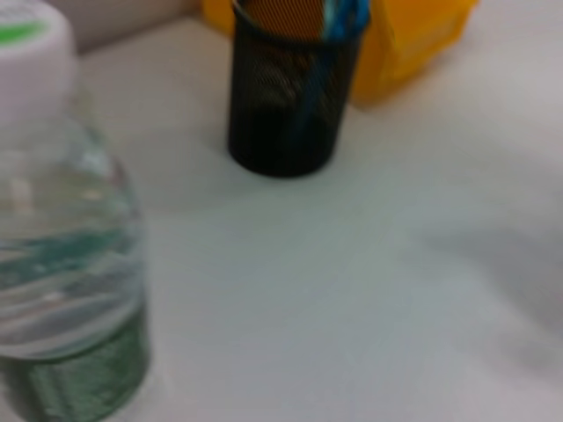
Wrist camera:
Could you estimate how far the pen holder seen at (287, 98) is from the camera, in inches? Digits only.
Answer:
13.1
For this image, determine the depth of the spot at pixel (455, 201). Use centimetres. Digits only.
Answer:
37.8
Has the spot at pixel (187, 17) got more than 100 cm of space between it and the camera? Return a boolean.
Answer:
False
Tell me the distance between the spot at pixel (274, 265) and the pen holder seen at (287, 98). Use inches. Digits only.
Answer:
4.1
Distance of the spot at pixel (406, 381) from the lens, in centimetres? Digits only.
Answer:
26.8
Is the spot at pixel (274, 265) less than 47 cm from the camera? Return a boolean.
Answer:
True
